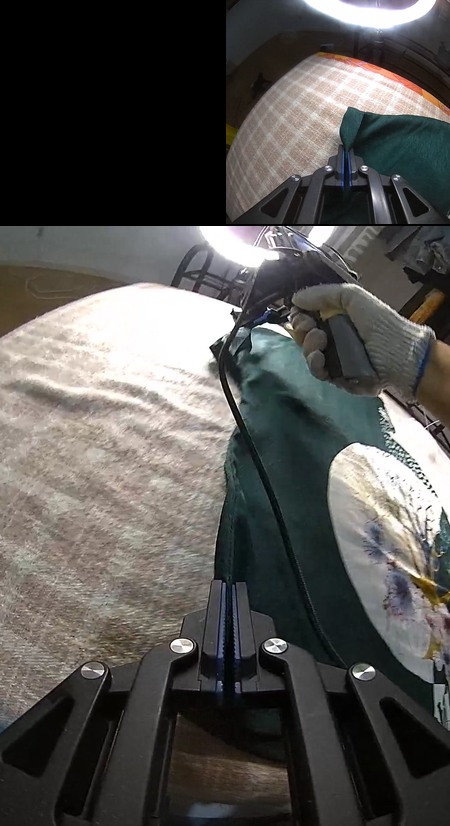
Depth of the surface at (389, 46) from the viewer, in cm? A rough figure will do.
83 centimetres.
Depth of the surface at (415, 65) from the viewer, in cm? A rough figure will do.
70 centimetres.
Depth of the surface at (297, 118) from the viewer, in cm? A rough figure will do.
17 centimetres.
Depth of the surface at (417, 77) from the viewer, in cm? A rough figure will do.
62 centimetres.
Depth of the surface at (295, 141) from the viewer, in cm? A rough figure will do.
15 centimetres.
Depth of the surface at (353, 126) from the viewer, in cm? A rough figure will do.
12 centimetres.
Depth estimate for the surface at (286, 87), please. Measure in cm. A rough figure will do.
21 centimetres.
